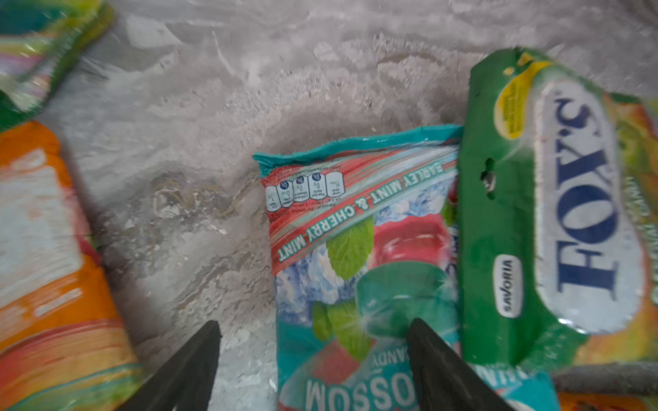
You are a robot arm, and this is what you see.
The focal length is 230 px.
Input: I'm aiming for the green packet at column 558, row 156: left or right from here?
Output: right
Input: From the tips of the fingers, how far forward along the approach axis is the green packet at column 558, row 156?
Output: 2.9 cm
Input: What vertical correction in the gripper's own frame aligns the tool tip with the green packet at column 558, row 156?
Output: up by 6.1 cm
